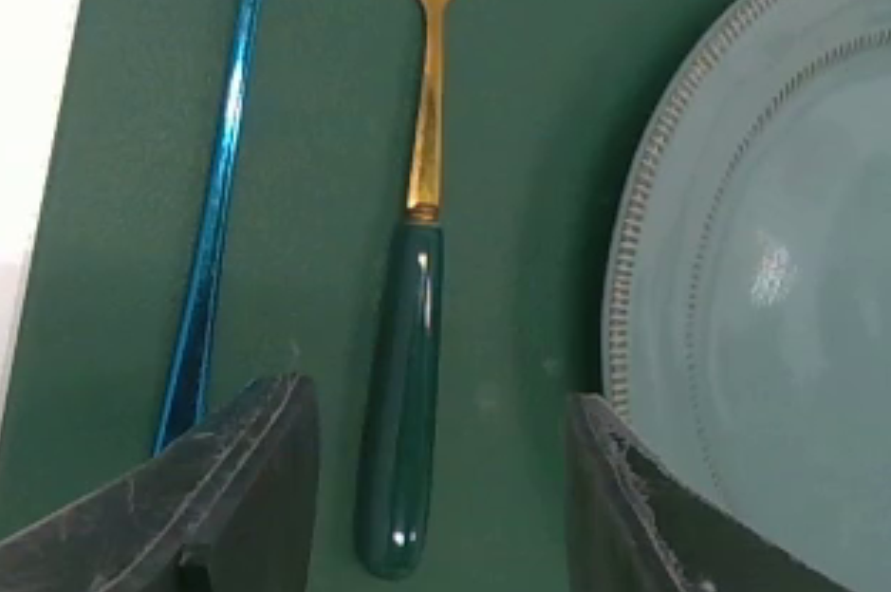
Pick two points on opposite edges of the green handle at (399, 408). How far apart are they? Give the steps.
Actual size ≈ 8.3 cm
Edge pixels: (389, 577), (412, 219)
Apparent size = √((412 − 389)² + (577 − 219)²) = 359 px
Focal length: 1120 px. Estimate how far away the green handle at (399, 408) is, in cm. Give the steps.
Depth = focal length × actual size ÷ apparent size = 1120 × 8.3 ÷ 359 = 25.9 cm
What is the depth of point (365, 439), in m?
0.26
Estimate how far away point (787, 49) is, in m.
0.28
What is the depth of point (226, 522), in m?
0.10
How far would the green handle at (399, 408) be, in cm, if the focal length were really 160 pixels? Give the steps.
Depth = focal length × actual size ÷ apparent size = 160 × 8.3 ÷ 359 = 3.7 cm
